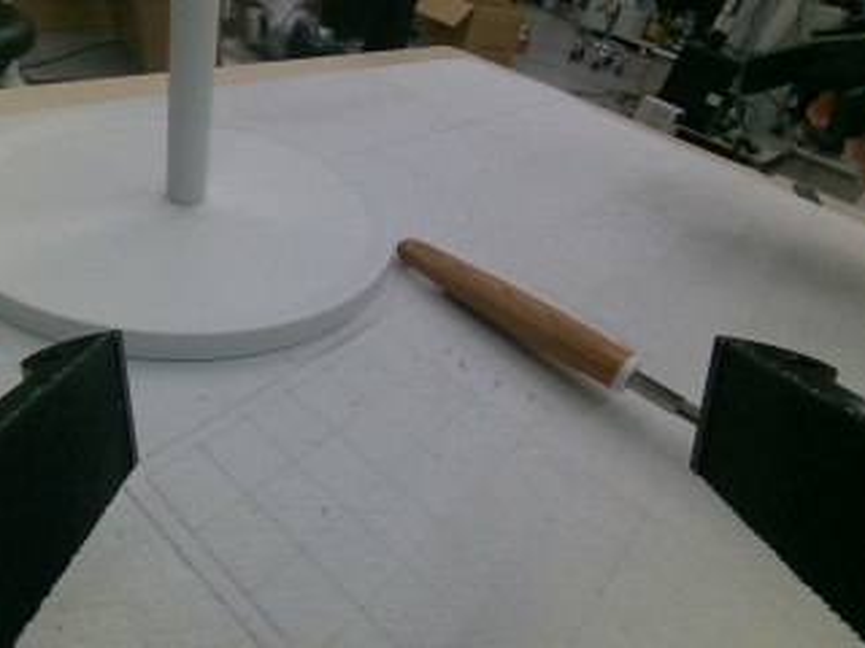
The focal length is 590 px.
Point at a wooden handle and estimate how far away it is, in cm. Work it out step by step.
Pixel: (528, 317)
Opposite edges: (397, 248), (628, 374)
Size in the image = sqrt((628 - 397)^2 + (374 - 248)^2) = 263 px
Real size ≈ 12.0 cm
Distance from the camera = focal length * real size / size in the image = 590 * 12.0 / 263 = 26.9 cm
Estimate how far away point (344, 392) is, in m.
0.220
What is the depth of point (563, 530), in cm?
19.3
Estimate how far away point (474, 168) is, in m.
0.418
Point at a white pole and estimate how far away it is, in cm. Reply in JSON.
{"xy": [195, 95], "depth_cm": 25.0}
